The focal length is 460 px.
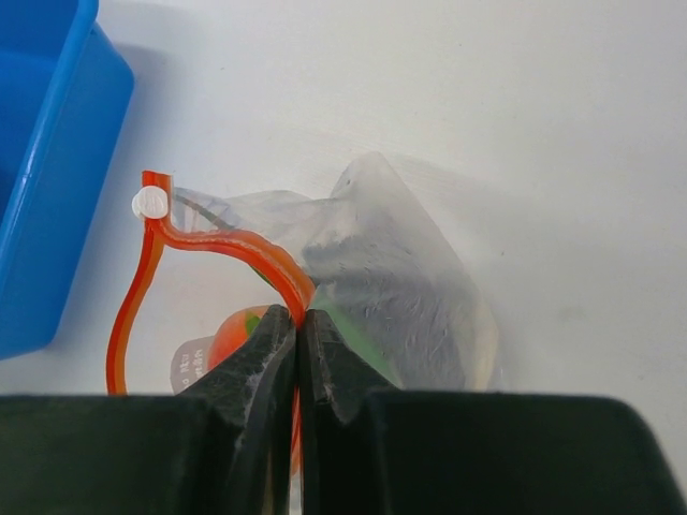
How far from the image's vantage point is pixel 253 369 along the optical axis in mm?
89

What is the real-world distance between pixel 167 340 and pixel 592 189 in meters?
0.426

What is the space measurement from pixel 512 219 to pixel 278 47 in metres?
0.301

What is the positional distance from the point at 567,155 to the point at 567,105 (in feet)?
0.157

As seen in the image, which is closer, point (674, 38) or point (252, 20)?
point (674, 38)

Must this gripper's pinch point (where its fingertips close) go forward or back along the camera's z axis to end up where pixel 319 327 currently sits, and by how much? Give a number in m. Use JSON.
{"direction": "back", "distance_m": 0.029}

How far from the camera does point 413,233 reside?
0.433 metres

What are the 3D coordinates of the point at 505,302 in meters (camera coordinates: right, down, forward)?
(0.142, 0.039, 0.423)

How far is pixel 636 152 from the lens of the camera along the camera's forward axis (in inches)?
16.80

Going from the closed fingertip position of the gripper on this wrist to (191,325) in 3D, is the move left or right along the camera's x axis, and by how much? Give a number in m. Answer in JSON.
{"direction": "left", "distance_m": 0.136}

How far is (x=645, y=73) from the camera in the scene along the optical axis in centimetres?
43.6

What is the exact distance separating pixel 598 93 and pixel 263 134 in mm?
320

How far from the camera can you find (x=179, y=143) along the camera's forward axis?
0.494m

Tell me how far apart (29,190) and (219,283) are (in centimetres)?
18.1

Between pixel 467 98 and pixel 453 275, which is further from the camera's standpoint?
pixel 467 98

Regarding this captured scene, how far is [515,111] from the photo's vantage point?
44.8cm

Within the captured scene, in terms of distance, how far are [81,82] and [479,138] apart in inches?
14.92

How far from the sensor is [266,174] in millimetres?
474

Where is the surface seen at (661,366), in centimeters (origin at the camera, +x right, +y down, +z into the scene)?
(26.0, 8.9, 39.9)

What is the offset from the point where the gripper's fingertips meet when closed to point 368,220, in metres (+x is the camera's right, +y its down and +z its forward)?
(0.037, -0.052, 0.281)

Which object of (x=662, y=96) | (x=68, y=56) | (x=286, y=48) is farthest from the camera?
(x=286, y=48)

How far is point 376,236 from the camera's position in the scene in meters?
0.422

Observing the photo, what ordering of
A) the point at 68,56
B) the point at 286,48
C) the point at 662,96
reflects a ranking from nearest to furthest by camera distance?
the point at 68,56 → the point at 662,96 → the point at 286,48

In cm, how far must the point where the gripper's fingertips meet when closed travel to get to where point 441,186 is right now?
32.8

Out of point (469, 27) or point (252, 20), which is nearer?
point (469, 27)

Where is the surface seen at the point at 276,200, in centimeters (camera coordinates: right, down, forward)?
(-6.7, -5.7, 45.5)

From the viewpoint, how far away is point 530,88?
449 mm
